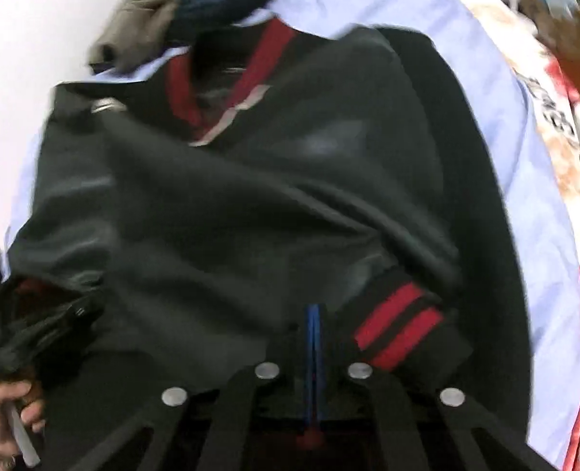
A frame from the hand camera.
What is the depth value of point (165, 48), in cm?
42.6 cm.
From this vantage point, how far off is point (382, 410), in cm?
6.0 cm.
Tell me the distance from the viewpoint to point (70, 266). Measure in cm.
24.9 cm.
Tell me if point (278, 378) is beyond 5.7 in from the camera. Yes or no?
No.
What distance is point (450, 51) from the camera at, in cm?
23.3 cm.
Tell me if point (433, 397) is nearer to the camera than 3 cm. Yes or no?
No.
